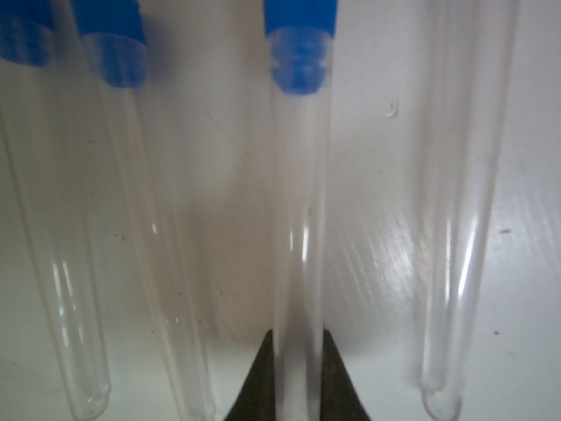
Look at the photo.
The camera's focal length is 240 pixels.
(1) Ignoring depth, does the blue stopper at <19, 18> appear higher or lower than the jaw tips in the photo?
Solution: higher
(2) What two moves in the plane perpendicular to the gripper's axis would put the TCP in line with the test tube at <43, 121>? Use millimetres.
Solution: left by 91 mm, up by 76 mm
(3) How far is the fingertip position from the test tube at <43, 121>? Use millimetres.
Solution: 122 mm
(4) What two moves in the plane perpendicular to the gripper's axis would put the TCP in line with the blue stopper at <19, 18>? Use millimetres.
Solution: left by 81 mm, up by 104 mm
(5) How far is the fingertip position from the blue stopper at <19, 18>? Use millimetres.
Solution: 134 mm
